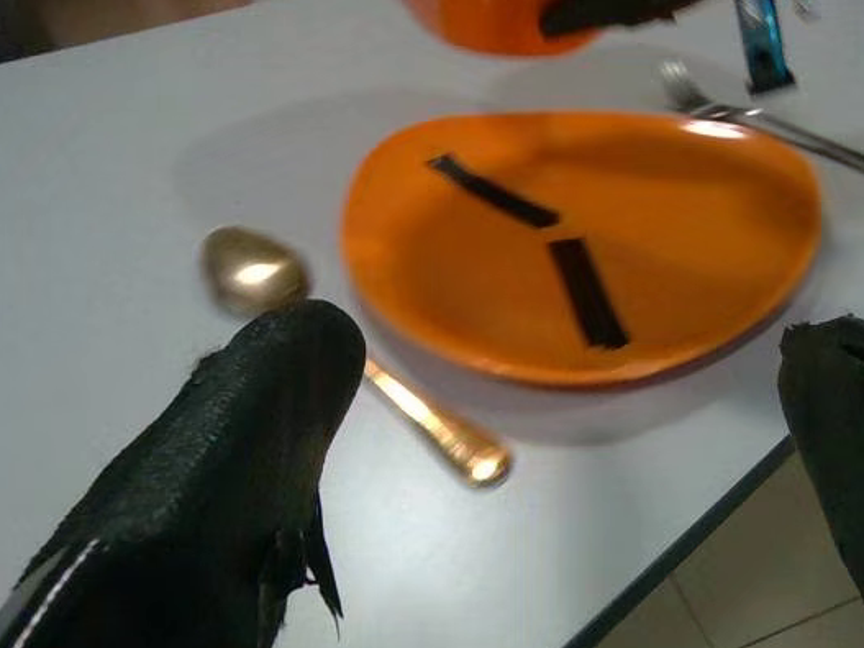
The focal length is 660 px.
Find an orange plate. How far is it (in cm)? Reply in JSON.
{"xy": [438, 250], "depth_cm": 30.9}
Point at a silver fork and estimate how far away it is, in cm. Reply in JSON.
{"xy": [687, 97], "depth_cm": 41.7}
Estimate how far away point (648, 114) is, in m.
0.389
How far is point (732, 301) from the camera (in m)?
0.269
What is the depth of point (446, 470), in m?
0.224
